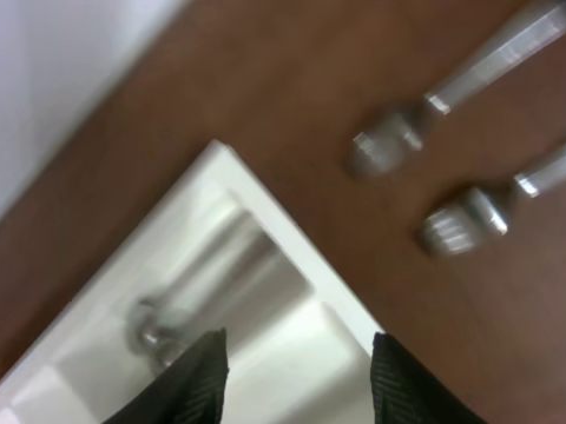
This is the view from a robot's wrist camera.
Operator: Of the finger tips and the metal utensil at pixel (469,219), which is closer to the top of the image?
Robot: the metal utensil at pixel (469,219)
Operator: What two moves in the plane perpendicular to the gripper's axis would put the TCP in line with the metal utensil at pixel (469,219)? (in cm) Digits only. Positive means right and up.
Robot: [11.7, -4.1]
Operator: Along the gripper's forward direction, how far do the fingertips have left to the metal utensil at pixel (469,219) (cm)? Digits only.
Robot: 16.1
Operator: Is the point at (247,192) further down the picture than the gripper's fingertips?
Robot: no
